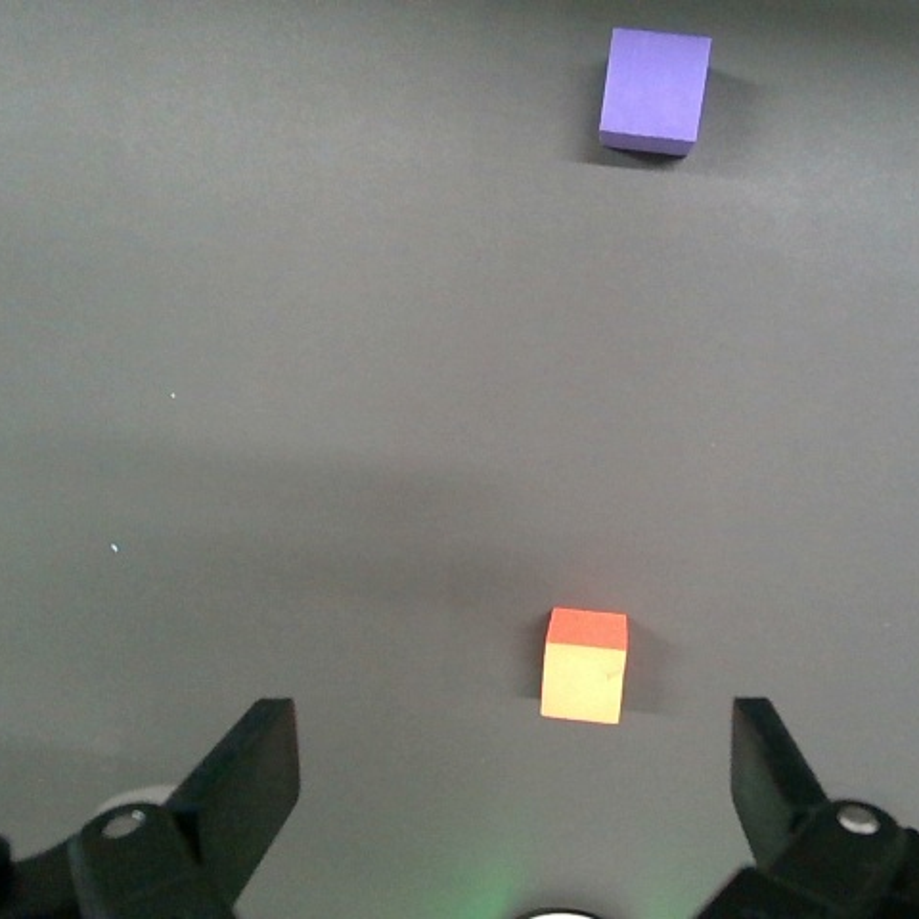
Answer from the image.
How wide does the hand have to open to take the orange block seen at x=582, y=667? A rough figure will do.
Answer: Approx. 0.06 m
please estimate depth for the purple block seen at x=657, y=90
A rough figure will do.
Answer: Approx. 0.46 m
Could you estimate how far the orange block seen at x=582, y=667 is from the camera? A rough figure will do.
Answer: Approx. 0.55 m
